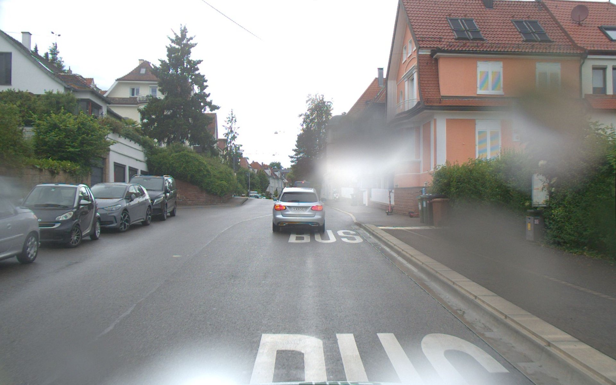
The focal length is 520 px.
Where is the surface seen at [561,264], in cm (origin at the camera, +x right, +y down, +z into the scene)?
(437, 125, 912)

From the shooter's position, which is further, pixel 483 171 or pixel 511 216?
pixel 483 171

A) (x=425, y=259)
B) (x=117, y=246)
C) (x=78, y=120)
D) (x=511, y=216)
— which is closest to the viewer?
(x=425, y=259)

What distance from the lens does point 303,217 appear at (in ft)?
53.6

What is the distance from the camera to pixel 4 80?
113 feet

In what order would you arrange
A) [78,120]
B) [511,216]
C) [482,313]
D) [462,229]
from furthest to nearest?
[78,120] > [462,229] > [511,216] > [482,313]

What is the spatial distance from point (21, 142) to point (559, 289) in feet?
60.3

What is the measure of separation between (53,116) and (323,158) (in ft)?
153

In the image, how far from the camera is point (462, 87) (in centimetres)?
2835

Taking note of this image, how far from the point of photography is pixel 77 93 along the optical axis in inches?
1408

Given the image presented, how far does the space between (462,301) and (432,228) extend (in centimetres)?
979

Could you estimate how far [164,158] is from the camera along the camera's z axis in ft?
126

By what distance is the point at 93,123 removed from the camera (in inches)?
991

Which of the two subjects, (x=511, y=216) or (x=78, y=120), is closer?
(x=511, y=216)

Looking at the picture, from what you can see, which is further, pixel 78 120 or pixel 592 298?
pixel 78 120

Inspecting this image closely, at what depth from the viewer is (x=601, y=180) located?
9.97 metres

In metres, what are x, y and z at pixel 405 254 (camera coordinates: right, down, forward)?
(2.01, 1.36, 11.32)

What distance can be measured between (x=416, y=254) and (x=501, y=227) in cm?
566

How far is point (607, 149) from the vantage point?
9761 millimetres

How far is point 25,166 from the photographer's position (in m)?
18.9

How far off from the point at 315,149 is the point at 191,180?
34281mm

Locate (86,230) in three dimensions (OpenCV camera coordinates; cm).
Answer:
(-598, 104, 1369)

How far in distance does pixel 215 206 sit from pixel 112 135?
798 cm
